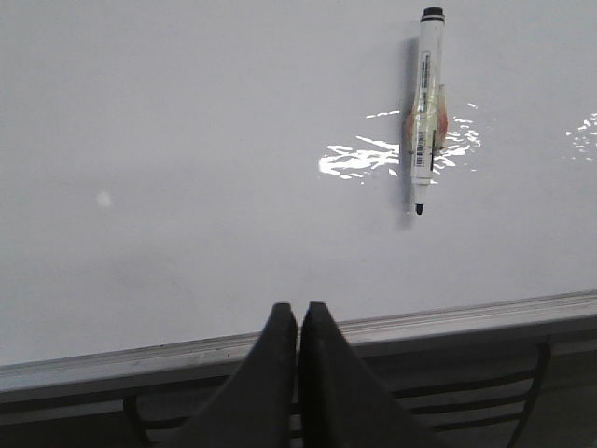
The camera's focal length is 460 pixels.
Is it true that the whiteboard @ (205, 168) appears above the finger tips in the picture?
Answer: yes
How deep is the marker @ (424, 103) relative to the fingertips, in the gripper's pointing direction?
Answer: around 21.2cm
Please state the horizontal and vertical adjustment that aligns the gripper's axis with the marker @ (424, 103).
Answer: right: 8.7cm, up: 2.8cm
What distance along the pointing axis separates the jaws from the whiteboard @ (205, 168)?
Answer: around 22.1cm
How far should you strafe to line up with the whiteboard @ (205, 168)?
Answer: left: 6.3cm
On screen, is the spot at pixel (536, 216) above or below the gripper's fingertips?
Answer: above
